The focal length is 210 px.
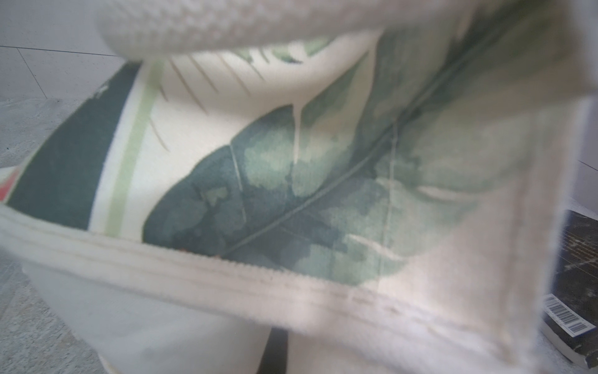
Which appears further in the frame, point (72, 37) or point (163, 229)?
point (72, 37)

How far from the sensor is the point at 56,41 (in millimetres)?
392

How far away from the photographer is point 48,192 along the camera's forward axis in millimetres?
71

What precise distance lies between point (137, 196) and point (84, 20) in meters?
0.555

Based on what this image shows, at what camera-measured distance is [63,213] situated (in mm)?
71

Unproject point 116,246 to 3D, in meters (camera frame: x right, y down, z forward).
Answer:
(-0.060, 0.017, 0.071)

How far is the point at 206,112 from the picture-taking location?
2.78 inches

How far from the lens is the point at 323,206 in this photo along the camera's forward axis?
0.217 ft

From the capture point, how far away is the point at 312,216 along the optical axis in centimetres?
6.7

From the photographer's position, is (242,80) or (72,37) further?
(72,37)

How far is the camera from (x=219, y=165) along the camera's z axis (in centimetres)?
6.9

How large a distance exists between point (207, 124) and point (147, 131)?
2.1cm

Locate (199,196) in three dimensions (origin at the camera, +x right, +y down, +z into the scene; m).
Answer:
(-0.031, 0.001, 0.069)

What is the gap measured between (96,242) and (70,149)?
0.031 meters

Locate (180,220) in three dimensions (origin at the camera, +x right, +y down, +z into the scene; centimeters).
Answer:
(-3.8, 0.8, 7.0)

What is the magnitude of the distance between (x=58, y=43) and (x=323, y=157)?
615 mm

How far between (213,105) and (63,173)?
56 mm

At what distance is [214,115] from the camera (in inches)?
2.77

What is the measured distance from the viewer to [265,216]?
68 millimetres

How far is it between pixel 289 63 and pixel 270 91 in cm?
1.0
